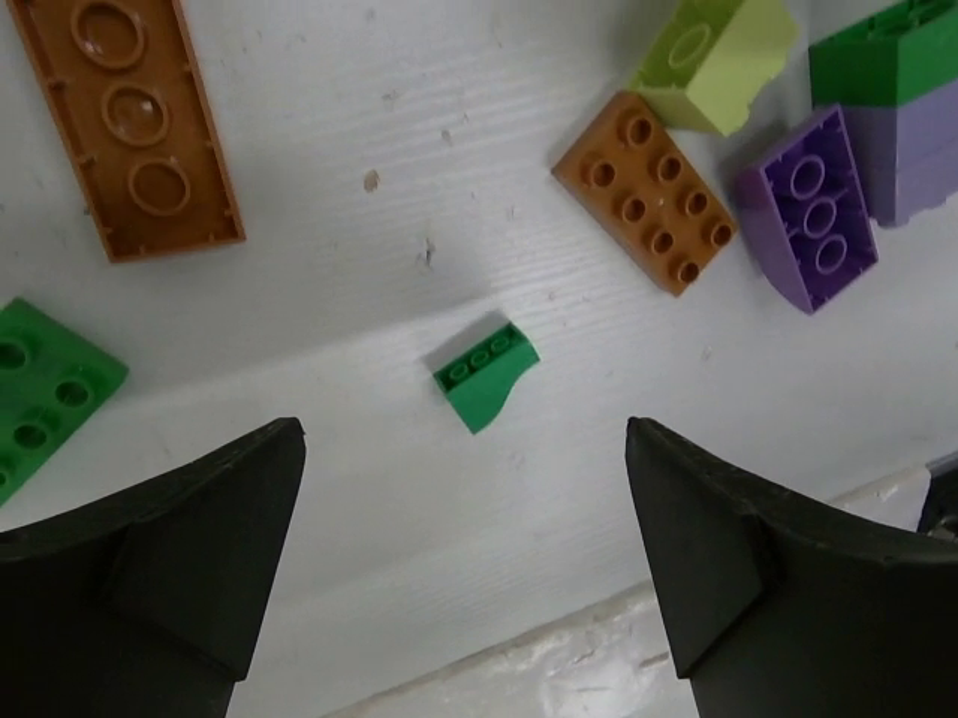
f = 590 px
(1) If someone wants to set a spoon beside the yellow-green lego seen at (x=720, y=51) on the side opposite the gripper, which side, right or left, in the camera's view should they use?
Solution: right
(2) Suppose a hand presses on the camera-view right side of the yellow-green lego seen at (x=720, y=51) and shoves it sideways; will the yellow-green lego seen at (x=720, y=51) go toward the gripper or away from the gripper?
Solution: toward the gripper
